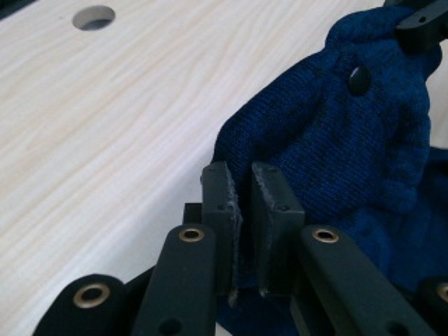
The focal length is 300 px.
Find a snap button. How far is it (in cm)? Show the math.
Pixel: (360, 79)
Opposite edges: (359, 67), (359, 95)
Size in pixels = 95 - 67 = 28 px
Real size: about 1.0 cm
Depth = focal length * real size / size in pixels = 300 * 1.0 / 28 = 10.7 cm
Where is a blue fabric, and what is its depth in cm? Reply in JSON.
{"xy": [343, 140], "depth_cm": 9.9}
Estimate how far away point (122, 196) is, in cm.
23.5
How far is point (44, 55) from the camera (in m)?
0.321
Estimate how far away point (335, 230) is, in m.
0.073
